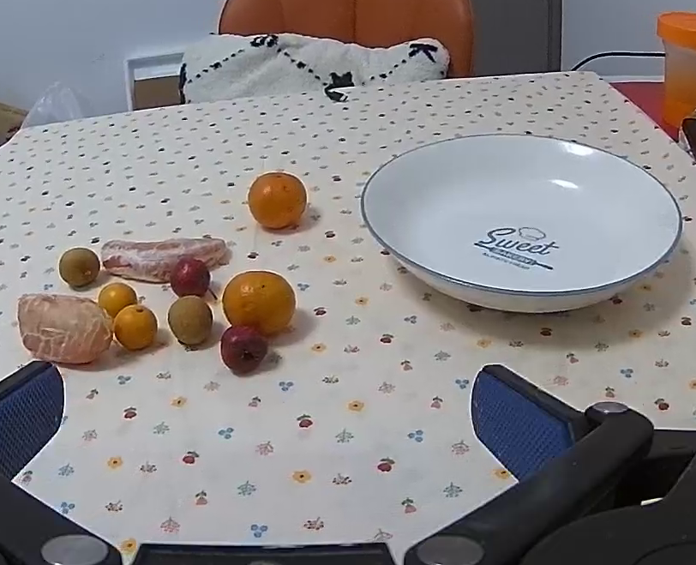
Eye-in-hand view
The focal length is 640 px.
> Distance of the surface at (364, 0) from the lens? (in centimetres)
108.1 centimetres
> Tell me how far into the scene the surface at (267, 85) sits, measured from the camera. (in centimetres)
102.0 centimetres
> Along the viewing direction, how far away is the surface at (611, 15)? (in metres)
1.506 metres
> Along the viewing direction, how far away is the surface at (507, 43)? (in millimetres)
1887 millimetres
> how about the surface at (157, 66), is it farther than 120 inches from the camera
no
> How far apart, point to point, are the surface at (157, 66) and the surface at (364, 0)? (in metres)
0.939 metres
